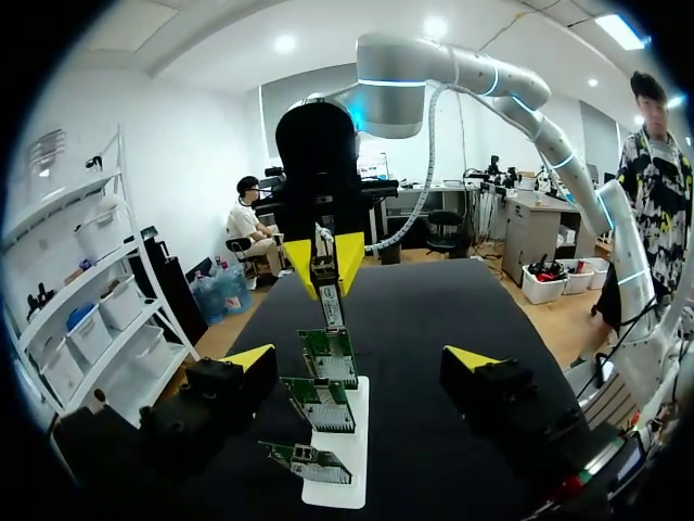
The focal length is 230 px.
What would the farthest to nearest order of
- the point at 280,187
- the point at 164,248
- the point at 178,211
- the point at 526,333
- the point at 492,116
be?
the point at 492,116, the point at 178,211, the point at 164,248, the point at 526,333, the point at 280,187

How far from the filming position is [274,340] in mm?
474

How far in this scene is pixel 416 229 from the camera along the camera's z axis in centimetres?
272.1

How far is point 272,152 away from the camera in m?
2.818

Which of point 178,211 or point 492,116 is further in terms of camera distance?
point 492,116

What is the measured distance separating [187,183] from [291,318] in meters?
2.267

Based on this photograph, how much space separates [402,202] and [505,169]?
5.115ft

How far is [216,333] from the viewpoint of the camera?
163.4 centimetres

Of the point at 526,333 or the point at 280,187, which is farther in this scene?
the point at 526,333

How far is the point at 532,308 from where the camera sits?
4.572 ft

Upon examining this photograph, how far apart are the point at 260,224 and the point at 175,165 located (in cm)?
118.7

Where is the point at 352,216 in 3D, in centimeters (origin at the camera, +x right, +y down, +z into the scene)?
(-0.4, -4.0, 18.5)

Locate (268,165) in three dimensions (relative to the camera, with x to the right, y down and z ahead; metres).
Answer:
(-1.294, -1.446, 2.906)

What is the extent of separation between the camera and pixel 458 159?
2.551 meters

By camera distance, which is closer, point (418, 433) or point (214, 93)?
point (418, 433)

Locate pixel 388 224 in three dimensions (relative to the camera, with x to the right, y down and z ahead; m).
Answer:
(0.380, -0.505, 2.750)

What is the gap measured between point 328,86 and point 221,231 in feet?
7.668

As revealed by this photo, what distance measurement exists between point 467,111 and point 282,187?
10.547 feet

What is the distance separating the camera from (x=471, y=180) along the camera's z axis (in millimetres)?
2313

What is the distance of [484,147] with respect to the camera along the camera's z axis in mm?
2404

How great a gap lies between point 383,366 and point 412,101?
426 mm

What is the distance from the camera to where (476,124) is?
229.5cm

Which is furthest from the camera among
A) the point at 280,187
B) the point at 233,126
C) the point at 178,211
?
the point at 233,126
